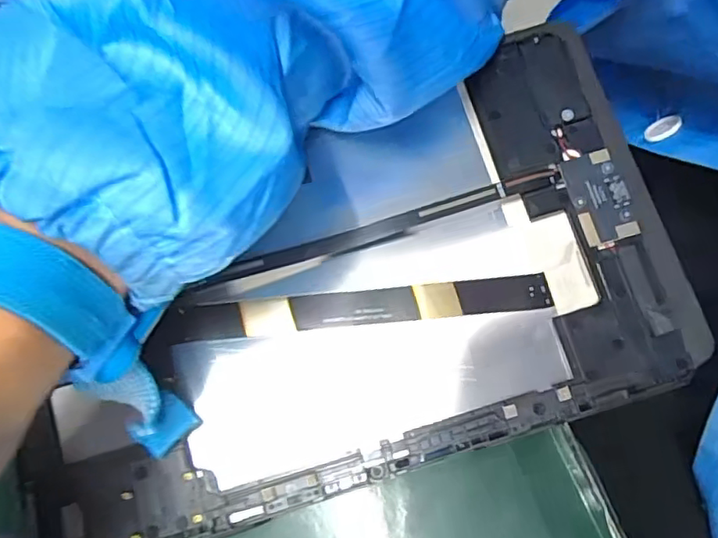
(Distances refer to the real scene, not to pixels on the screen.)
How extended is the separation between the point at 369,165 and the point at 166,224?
104 millimetres

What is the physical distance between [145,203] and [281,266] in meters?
0.08

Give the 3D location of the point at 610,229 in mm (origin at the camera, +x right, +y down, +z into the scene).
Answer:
(96, -15, 222)

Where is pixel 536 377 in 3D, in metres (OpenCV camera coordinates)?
(0.065, 0.040, 0.211)

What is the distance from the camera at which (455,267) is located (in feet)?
0.75

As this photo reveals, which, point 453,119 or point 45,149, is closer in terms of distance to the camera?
point 45,149

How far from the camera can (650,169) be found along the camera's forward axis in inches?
12.20

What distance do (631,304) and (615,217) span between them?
3.4 centimetres

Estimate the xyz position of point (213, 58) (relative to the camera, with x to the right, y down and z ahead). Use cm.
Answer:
(-3.9, -5.7, 17.5)

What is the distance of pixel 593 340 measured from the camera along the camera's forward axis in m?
0.21

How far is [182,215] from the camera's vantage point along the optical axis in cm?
16.0

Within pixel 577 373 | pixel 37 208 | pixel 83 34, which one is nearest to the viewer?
pixel 37 208

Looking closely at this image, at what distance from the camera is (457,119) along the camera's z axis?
0.785ft

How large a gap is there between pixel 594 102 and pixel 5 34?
0.20 metres

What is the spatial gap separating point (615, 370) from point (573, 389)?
17 millimetres

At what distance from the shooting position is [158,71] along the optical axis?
0.593ft

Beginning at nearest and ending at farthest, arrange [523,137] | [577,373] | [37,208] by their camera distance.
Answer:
1. [37,208]
2. [577,373]
3. [523,137]

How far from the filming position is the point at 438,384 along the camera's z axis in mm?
214

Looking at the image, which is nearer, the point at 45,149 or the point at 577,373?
the point at 45,149

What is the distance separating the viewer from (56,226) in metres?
0.15

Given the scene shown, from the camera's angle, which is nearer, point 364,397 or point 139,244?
point 139,244

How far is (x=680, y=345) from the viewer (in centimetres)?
20.7

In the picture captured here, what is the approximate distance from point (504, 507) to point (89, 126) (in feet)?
0.62
